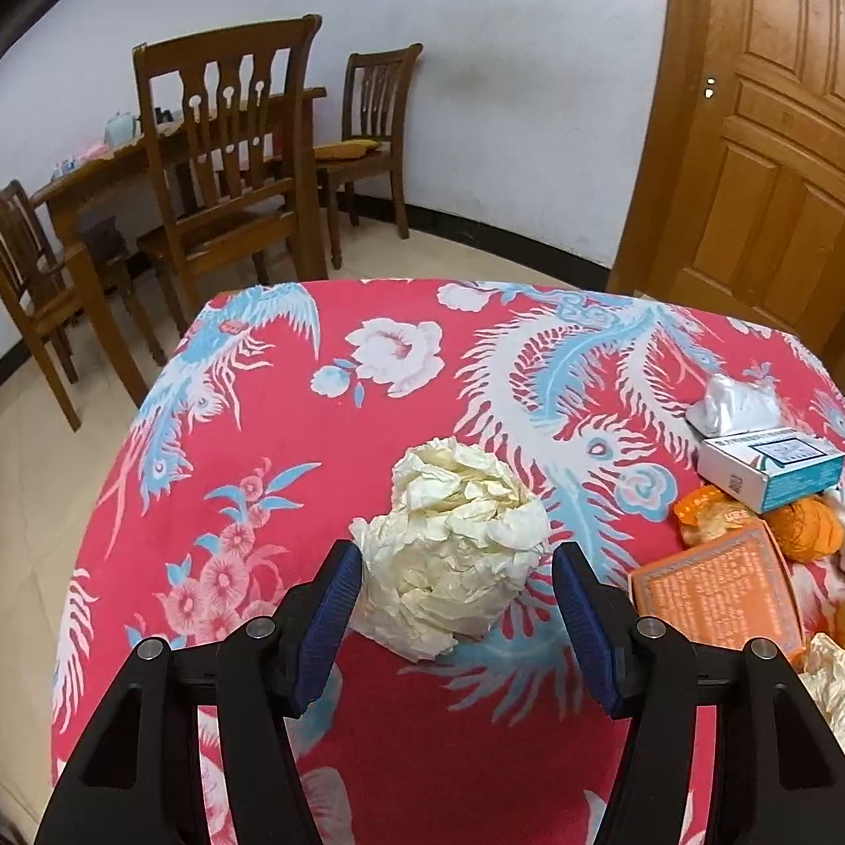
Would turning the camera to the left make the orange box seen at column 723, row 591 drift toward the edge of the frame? yes
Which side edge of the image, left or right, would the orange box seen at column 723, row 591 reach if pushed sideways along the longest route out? left
